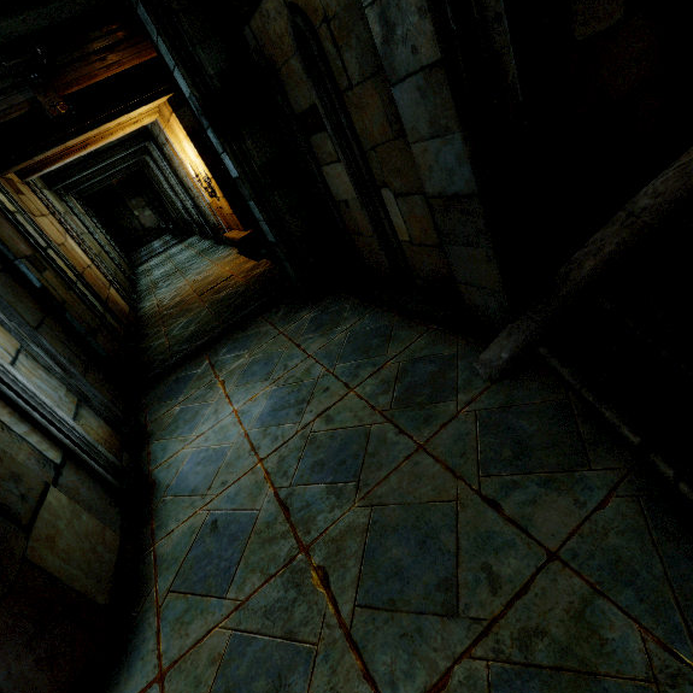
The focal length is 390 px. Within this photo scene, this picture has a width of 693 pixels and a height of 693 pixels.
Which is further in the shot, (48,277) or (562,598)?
(48,277)

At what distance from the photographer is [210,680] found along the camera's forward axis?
1974 millimetres

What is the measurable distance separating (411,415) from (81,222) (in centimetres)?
1300

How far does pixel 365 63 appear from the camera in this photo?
8.53 ft

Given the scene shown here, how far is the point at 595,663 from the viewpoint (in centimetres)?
144

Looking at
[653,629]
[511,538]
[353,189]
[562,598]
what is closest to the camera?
[653,629]

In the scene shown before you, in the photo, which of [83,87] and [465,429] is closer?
[465,429]

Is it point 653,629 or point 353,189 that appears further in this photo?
point 353,189

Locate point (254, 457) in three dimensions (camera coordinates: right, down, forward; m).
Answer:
(-0.75, 0.90, 3.18)

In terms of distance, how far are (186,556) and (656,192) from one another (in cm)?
372

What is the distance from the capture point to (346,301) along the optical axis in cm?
477

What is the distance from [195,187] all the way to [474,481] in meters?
10.9

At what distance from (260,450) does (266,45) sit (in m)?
3.63

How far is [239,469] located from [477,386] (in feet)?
6.47

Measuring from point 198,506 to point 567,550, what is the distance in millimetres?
2491

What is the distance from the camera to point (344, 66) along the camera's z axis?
280 cm

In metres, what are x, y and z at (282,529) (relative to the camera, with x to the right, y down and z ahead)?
(-0.41, 1.17, 2.50)

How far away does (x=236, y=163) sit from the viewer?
167 inches

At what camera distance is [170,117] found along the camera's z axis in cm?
797

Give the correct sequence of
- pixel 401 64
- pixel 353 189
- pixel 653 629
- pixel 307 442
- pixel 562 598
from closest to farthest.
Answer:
pixel 653 629 < pixel 562 598 < pixel 401 64 < pixel 307 442 < pixel 353 189

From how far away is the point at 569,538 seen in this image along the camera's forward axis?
177 centimetres

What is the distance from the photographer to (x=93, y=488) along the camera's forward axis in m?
2.87

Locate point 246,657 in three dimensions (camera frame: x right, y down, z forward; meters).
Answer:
(-0.50, 1.56, 1.98)
